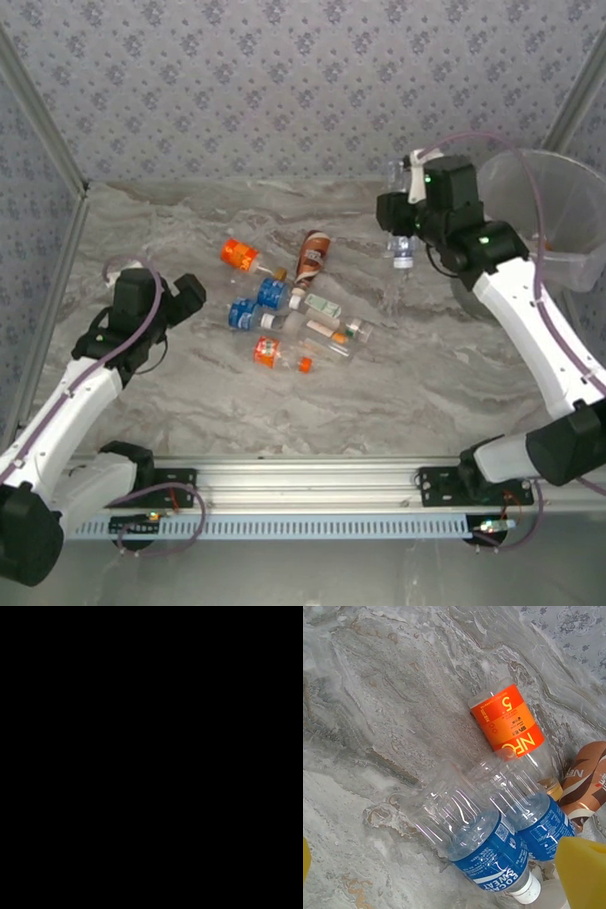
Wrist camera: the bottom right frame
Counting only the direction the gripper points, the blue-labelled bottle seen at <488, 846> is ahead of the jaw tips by 9.3 cm.
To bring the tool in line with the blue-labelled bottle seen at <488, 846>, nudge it right.
